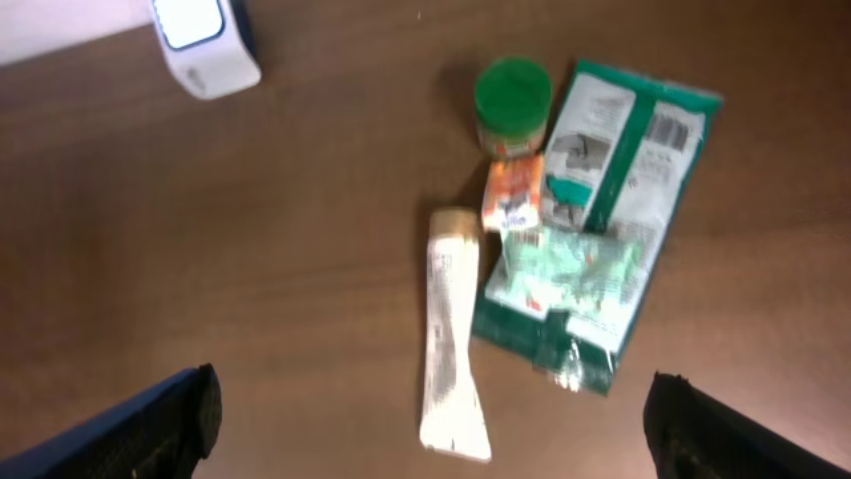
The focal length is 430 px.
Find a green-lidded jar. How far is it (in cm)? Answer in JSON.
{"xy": [512, 85], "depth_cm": 37.6}
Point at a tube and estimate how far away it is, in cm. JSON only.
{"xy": [454, 433], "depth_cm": 39.4}
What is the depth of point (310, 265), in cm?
46.3
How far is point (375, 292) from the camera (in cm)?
44.4
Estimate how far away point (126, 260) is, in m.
0.506
